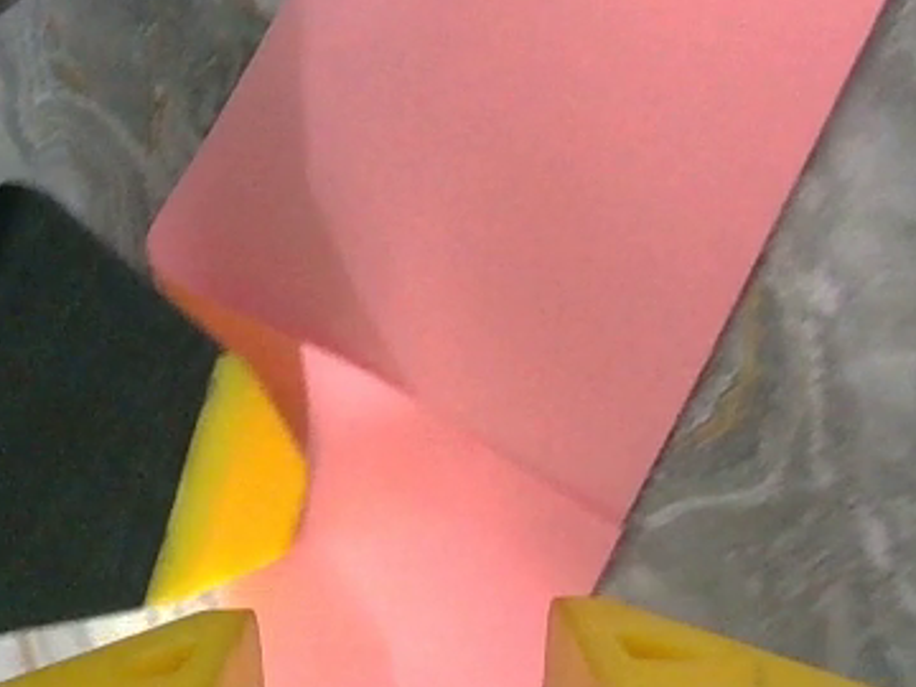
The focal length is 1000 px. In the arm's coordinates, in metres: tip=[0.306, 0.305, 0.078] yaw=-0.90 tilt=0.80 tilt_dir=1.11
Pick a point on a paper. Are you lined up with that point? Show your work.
Paper: pixel (502, 159)
Going straight down, the gripper lands at: (569, 612)
Gap right in the image ≈ -0.006 m
Gap up in the image ≈ 0.071 m
Image right, in the arm's axes = (cos(yaw), sin(yaw)) = (cos(-0.90), sin(-0.90)) = (0.622, -0.783)
Image up, in the arm's axes = (-sin(yaw), cos(yaw)) = (0.783, 0.622)
Move = gap right · image right + gap up · image up = -0.006 · (0.622, -0.783) + 0.071 · (0.783, 0.622) = (0.052, 0.049) m
Target = tip + move = (0.306, 0.305) + (0.052, 0.049) = (0.358, 0.354) m
Distance to move = √(0.052² + 0.049²) = 0.071 m
Lined up (within 0.02 m)? 0.071 ≥ 0.02, so no
